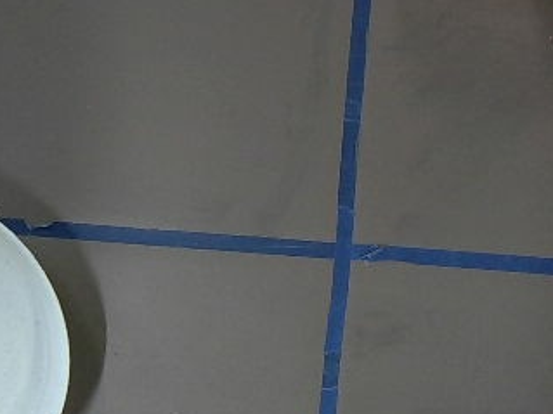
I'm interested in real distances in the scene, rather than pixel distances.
distance between the spot at x=434, y=331 and the spot at x=385, y=6: 194mm
the spot at x=227, y=26 camera depth: 480mm
depth to the spot at x=385, y=6: 478mm
the spot at x=434, y=331 camera range: 483mm
the spot at x=25, y=19 depth: 482mm
